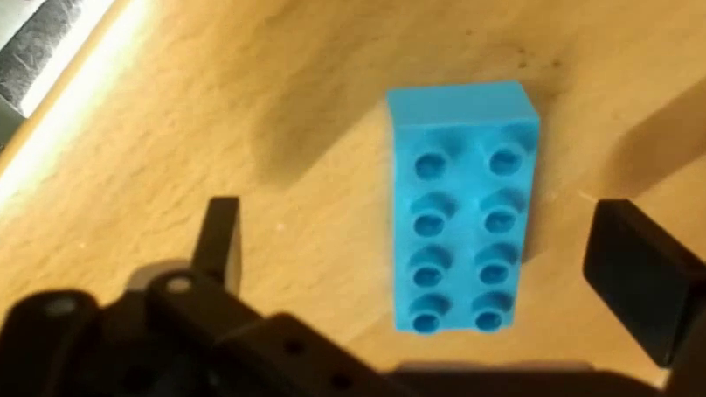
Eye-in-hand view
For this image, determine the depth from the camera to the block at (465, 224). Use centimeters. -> 16
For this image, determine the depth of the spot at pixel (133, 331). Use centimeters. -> 11
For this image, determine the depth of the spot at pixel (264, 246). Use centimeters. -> 18
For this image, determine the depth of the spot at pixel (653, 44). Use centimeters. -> 15
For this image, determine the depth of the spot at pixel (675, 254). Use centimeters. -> 14
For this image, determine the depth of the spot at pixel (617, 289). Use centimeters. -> 15
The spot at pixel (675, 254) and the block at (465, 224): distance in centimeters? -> 4
